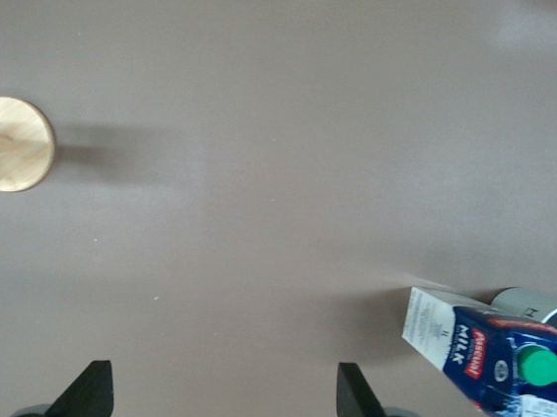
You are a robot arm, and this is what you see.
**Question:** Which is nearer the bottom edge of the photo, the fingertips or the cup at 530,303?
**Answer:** The fingertips are nearer the bottom of the photo than the cup at 530,303.

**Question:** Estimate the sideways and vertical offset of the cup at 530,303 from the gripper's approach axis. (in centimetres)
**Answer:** You'd move 33.7 centimetres to the right and 3.4 centimetres down.

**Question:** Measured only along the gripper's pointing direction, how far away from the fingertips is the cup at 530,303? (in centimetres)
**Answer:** 27.3 centimetres from the fingertips.

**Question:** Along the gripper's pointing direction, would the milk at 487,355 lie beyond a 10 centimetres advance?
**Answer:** Yes.

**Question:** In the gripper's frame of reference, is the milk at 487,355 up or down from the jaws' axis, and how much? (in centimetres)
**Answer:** Move the gripper 5.7 centimetres down.

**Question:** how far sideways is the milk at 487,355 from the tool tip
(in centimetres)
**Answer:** Roughly 22.6 centimetres to the right.

